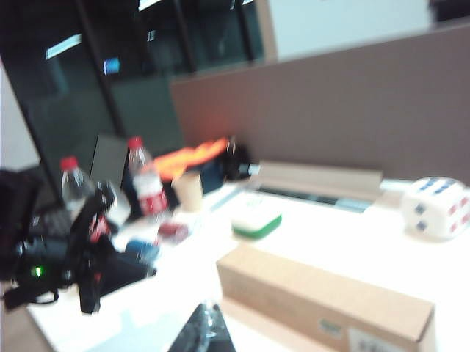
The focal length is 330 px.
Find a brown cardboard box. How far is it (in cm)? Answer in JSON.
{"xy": [353, 315], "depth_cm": 36.1}
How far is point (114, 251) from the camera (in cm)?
41.7
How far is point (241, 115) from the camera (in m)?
1.001
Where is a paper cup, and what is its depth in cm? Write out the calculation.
Pixel: (186, 186)
Edges: (176, 193), (201, 190)
Size in pixels = √((201 - 176)² + (193 - 190)²) = 25 px
Physical size ≈ 6.4 cm
Depth = focal length × physical size / size in pixels = 330 × 6.4 / 25 = 84.5 cm
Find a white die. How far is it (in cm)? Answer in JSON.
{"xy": [435, 203], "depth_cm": 53.5}
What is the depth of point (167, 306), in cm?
53.9
